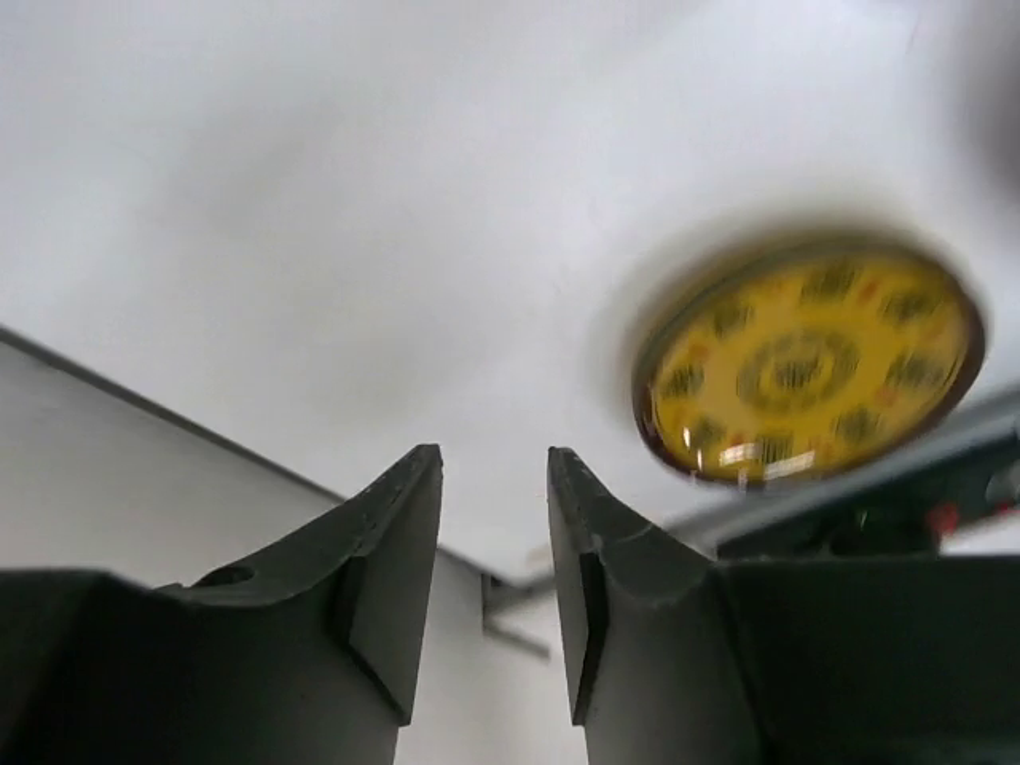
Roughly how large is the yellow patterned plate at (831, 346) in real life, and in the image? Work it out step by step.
Actual size ≈ 15.5 cm
Opposite edges: (635, 383), (982, 330)
Apparent size = √((982 − 635)² + (383 − 330)²) = 351 px
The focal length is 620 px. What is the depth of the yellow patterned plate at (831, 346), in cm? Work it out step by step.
Distance = focal length × actual size / apparent size = 620 × 15.5 / 351 = 27.4 cm
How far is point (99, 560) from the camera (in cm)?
34.6
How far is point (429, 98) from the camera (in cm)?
21.0
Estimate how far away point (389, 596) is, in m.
0.099
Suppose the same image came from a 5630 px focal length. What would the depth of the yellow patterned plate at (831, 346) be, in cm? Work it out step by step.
Distance = focal length × actual size / apparent size = 5630 × 15.5 / 351 = 248.6 cm
